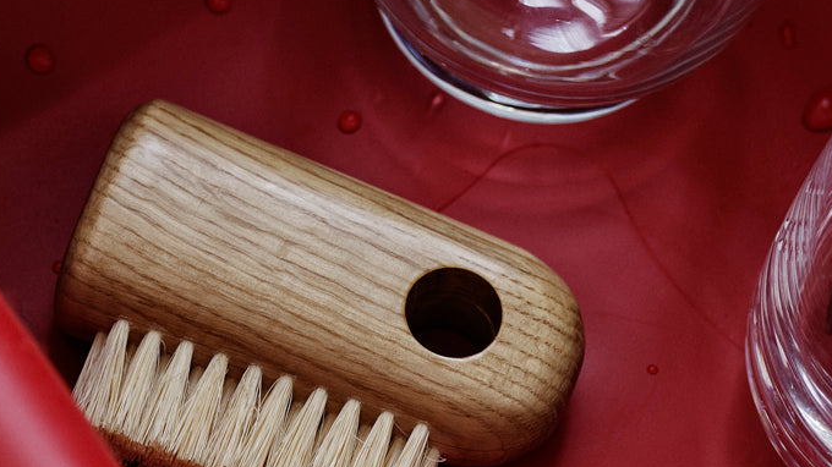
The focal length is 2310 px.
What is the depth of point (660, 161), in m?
0.50
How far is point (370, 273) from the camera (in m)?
0.45
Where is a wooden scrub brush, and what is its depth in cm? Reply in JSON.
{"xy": [301, 333], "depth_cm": 44.2}
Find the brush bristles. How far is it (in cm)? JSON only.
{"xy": [256, 441], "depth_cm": 43.7}
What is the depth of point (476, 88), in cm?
49.6
